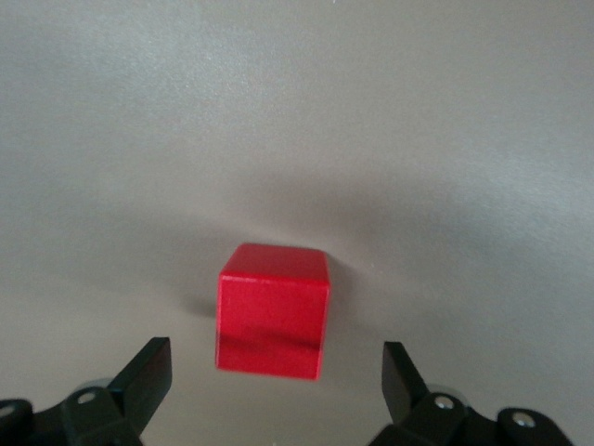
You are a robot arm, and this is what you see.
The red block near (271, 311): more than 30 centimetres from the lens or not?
No.
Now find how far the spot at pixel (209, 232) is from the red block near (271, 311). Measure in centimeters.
6.8
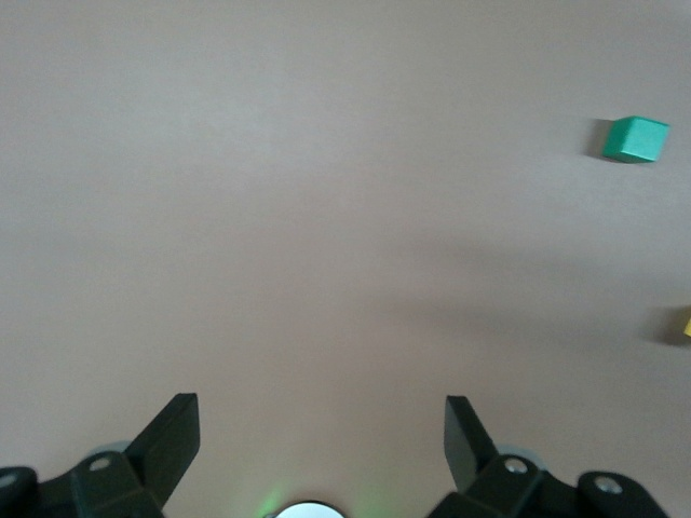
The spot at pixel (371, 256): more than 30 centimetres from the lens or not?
Yes.
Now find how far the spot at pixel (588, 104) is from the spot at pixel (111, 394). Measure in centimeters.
88.1
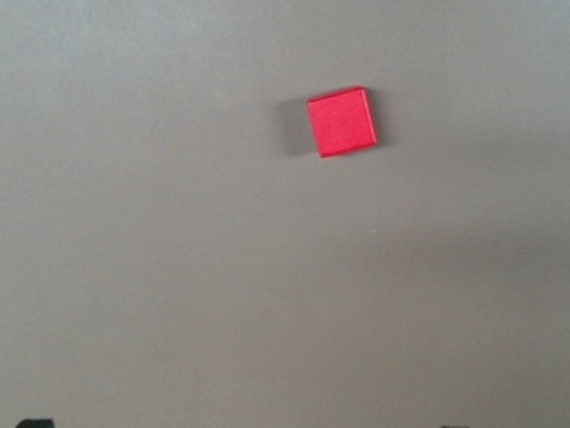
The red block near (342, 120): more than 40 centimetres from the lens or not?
Yes.
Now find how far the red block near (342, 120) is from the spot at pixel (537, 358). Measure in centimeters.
31.4
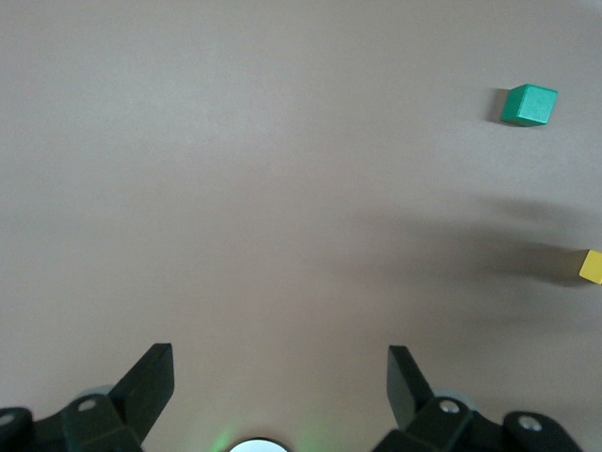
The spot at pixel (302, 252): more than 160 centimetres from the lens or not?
No.
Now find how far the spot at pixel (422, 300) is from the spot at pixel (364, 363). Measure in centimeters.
16.1
